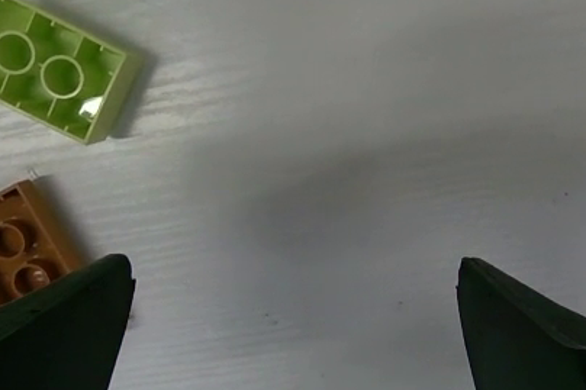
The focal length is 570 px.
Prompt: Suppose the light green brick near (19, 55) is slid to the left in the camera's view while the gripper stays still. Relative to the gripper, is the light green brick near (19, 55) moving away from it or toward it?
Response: Away from it.

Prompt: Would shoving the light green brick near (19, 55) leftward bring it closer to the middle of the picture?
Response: No.

